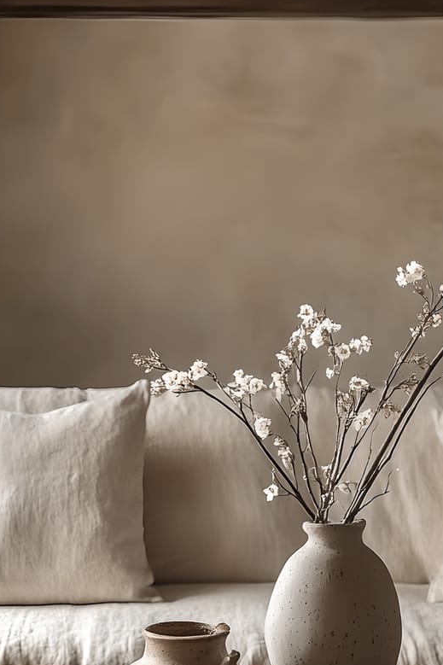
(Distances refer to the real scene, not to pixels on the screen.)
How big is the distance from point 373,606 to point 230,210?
9.16 ft

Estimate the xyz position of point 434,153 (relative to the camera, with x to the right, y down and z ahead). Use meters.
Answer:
(0.80, -0.67, 4.36)

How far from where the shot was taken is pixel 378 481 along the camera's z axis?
290cm

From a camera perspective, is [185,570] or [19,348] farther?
[19,348]

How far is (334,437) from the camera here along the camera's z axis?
9.69 ft

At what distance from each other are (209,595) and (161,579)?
202 millimetres

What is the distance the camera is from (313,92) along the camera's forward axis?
4.34m

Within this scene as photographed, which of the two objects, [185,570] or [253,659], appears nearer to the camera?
[253,659]

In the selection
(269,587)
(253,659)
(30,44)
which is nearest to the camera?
(253,659)

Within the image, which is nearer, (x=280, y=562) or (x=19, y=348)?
(x=280, y=562)

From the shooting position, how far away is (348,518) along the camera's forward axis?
1.75 metres

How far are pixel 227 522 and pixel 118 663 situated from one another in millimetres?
581

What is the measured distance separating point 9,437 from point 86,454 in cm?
18

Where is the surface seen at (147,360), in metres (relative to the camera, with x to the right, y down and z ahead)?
(-0.11, 0.04, 1.73)

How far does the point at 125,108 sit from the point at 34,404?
174 centimetres

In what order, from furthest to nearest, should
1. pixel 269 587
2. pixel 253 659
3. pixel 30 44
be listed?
1. pixel 30 44
2. pixel 269 587
3. pixel 253 659

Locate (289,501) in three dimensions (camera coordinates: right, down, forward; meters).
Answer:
(0.17, 0.42, 2.88)

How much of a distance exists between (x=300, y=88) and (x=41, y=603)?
7.98 feet

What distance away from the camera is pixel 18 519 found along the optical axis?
257cm

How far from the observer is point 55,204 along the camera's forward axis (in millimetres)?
4301

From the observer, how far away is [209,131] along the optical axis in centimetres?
432

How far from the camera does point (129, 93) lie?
4305 millimetres

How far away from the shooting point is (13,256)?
4288mm
